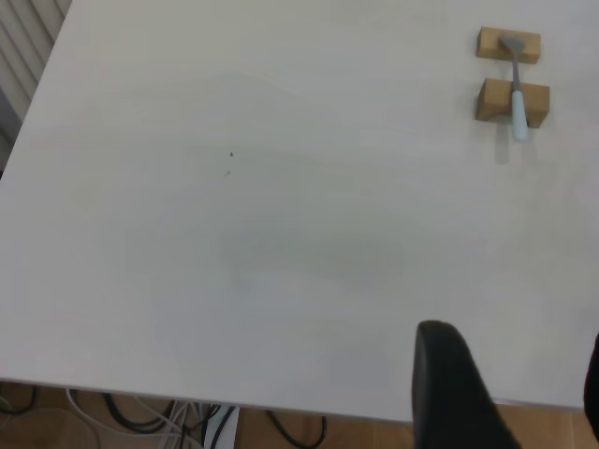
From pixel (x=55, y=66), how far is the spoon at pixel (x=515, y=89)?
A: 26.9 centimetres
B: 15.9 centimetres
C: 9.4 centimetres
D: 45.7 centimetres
D
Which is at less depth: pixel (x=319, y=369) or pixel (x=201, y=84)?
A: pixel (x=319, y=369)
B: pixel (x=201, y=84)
A
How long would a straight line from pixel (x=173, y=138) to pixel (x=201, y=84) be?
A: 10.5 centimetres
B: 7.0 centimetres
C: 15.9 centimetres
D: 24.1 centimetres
B
